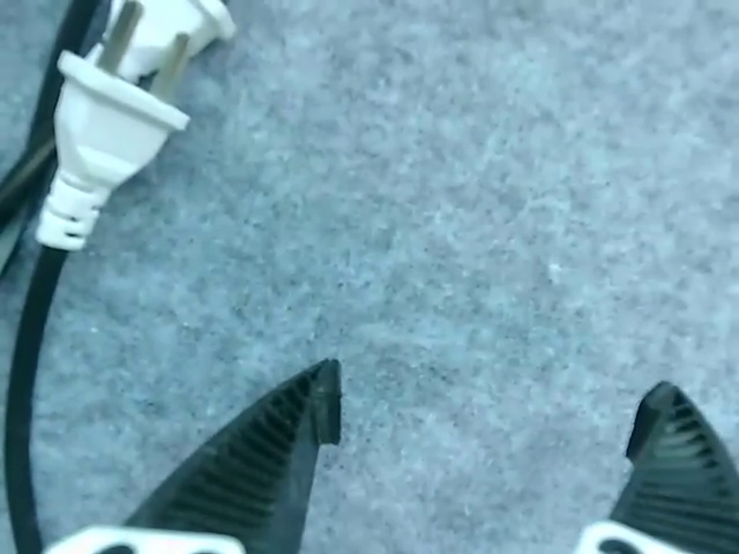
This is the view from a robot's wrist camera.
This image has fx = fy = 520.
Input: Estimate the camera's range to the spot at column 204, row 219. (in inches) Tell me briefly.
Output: The depth is 4.8 inches.
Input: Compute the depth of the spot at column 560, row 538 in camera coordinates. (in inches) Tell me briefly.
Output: The spot at column 560, row 538 sits about 5.0 inches away.
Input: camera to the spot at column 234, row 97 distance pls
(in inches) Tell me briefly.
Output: 4.8 inches or so.
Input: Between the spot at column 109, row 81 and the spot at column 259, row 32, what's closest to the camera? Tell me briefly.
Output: The spot at column 109, row 81, it seems.
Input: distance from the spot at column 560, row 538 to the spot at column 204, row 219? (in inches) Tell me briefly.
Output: Roughly 4.5 inches.
